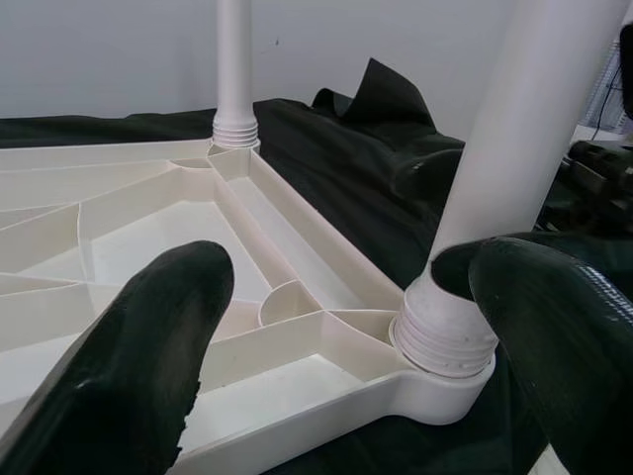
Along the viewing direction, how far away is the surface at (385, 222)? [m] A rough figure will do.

0.38 m.

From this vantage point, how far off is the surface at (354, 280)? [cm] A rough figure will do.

27 cm.

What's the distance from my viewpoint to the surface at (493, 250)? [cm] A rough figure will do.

9 cm.

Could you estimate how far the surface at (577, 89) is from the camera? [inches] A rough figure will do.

6 in.

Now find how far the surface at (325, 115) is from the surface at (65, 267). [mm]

416 mm.

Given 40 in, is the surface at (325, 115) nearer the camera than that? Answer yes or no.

Yes.

